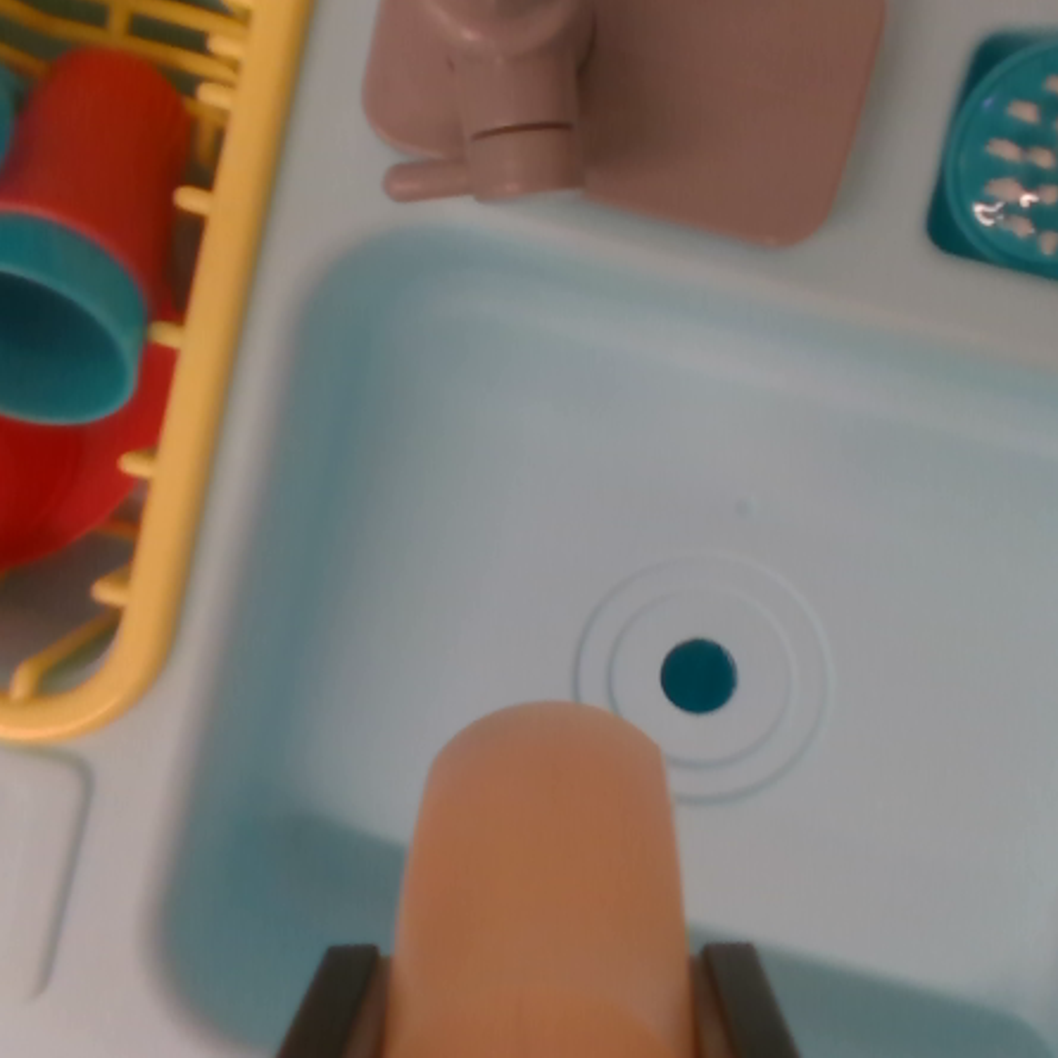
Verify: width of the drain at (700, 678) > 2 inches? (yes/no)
no
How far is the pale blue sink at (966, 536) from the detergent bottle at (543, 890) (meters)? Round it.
roughly 0.22 meters
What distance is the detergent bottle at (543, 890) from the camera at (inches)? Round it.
Its depth is about 6 inches.
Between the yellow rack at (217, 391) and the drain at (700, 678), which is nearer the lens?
The nearer one is the yellow rack.
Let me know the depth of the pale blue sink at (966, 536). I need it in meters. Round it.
The camera is 0.33 meters from the pale blue sink at (966, 536).
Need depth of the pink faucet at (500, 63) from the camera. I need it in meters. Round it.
Its depth is about 0.21 meters.
